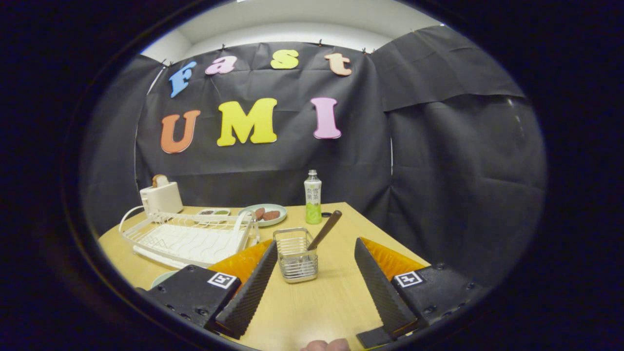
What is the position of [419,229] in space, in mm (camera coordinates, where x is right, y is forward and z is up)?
(588, 705, -326)

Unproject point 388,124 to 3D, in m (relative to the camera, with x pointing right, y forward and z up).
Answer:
(0.480, 0.904, 0.416)

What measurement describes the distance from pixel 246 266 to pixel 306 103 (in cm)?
93.5

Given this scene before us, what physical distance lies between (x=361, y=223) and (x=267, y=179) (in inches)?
21.12

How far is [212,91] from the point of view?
66.4 centimetres

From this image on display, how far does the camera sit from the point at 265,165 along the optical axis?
803 millimetres

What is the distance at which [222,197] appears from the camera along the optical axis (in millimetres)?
763

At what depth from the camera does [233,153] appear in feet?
2.497

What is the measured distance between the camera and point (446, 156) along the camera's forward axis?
21.63 inches

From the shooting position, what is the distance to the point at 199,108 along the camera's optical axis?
0.659 m

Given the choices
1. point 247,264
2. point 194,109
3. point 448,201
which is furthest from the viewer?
point 194,109

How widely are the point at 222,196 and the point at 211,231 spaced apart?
41.3 cm

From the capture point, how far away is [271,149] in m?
0.803

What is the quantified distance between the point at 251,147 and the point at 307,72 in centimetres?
67.0

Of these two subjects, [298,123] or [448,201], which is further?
[298,123]

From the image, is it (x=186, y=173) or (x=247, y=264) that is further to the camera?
(x=186, y=173)

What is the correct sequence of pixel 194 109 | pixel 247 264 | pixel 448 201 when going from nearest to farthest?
pixel 247 264
pixel 448 201
pixel 194 109

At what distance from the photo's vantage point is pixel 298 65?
30.41 inches

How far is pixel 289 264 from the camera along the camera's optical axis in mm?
235

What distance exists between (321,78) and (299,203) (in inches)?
35.84

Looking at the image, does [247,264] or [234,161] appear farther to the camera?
[234,161]

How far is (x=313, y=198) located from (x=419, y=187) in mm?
606

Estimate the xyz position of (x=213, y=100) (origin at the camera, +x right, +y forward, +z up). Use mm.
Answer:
(-630, 680, 552)
